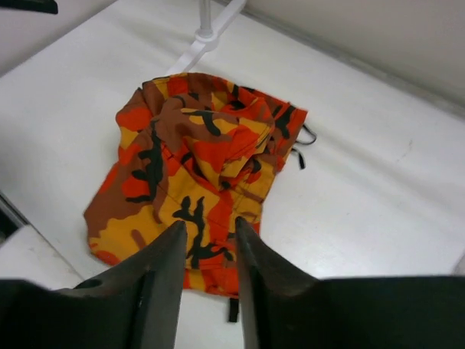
Question: How far is it from the fingertips to the cloth seen at <207, 142>?
Answer: About 326 millimeters.

